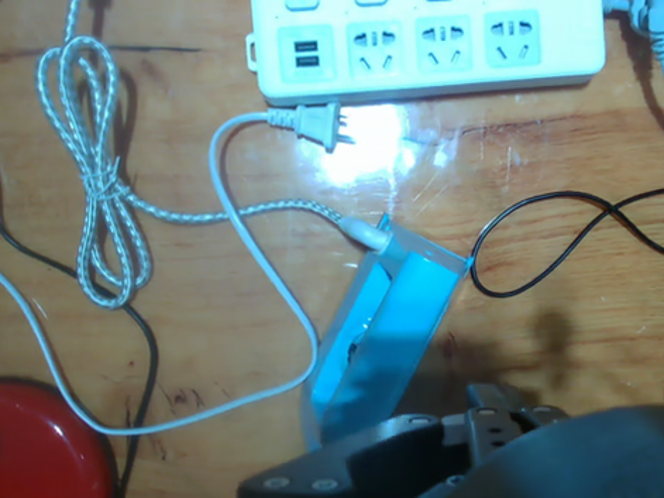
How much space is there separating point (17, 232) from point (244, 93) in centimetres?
17.6

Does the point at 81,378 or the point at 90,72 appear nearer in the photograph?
the point at 90,72

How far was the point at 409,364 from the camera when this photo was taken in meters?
0.34

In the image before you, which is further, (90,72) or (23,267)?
(23,267)

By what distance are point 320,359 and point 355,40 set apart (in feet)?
0.65

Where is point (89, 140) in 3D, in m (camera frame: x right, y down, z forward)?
(-0.146, -0.066, 0.401)

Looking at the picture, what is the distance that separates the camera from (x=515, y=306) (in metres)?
0.43

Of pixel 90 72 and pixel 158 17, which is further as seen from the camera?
pixel 158 17

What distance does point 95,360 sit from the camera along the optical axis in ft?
1.45

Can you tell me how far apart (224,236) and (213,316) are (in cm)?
5.5

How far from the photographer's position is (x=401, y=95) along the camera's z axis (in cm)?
41.0

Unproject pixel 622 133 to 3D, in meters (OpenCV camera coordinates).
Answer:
(0.195, -0.078, 0.415)

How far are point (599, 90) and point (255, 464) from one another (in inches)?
13.50

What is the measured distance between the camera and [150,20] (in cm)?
43.1

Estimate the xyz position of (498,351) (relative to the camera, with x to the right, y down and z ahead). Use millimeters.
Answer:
(114, 70, 428)

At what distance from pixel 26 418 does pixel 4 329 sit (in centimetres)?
6.4

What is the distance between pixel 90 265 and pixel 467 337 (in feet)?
0.84

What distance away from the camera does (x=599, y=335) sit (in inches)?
16.69

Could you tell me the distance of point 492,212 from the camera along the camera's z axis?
42.3cm

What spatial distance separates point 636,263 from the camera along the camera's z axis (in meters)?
0.42

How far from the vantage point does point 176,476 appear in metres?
0.44
